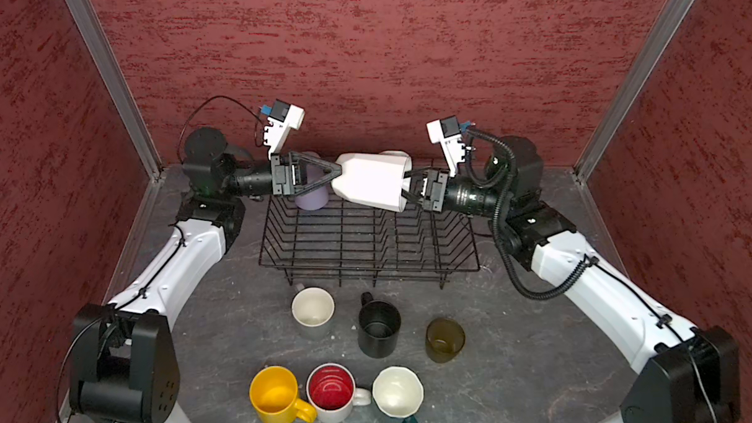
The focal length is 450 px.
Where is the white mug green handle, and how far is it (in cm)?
(398, 390), 82.6 cm
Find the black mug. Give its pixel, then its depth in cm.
(379, 322), 90.9 cm
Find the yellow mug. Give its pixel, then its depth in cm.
(274, 391), 83.8 cm
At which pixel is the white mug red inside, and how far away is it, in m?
(332, 389), 0.852 m
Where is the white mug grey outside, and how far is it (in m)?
(310, 306), 0.902 m
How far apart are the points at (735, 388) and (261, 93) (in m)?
0.989
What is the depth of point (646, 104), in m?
1.033
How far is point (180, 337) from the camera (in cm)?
92.5
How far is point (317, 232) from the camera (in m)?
1.092
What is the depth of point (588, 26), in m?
0.962
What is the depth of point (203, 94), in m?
1.082
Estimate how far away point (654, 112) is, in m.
1.008
